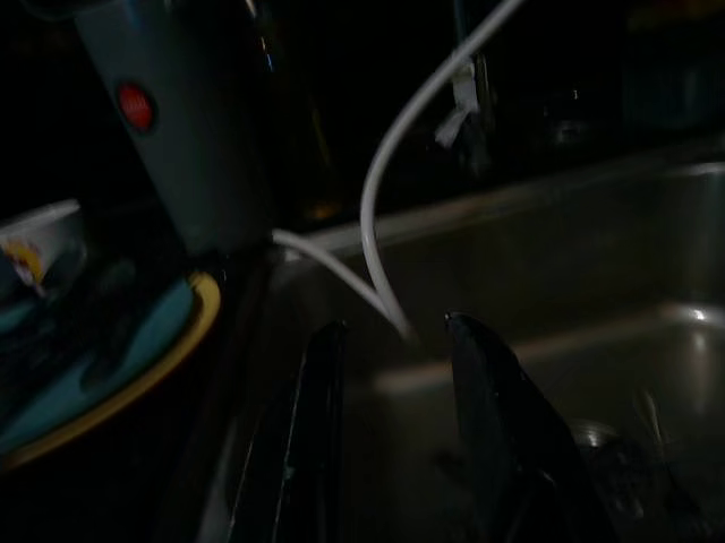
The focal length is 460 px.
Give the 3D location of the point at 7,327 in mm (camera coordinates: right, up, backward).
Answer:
(-274, -53, -350)

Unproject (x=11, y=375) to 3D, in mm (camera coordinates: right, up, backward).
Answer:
(-224, -74, -289)

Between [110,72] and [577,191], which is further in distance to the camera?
[577,191]

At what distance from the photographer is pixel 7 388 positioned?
0.911ft

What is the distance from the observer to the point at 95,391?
0.261 meters

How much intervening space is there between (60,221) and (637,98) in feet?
2.140

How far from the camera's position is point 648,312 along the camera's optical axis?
53.7 cm

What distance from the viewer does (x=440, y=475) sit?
0.446 metres

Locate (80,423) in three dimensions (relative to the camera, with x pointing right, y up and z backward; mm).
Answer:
(-144, -84, -230)

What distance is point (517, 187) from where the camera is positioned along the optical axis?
1.673ft

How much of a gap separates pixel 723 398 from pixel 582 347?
13.6 centimetres

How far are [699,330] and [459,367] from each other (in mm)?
547

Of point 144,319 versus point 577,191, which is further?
point 577,191

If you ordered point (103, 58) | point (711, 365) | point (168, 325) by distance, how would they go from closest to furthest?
point (168, 325), point (103, 58), point (711, 365)

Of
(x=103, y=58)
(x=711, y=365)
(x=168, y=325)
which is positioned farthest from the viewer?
(x=711, y=365)

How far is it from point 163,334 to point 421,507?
28.7 cm

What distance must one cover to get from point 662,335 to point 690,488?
0.183 metres

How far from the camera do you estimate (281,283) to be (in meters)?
0.472

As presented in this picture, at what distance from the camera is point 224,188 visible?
0.460 metres

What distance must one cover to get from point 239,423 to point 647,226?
0.470 m

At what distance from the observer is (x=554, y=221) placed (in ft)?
1.660

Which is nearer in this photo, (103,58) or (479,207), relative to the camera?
(103,58)

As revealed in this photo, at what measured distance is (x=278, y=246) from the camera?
514 millimetres
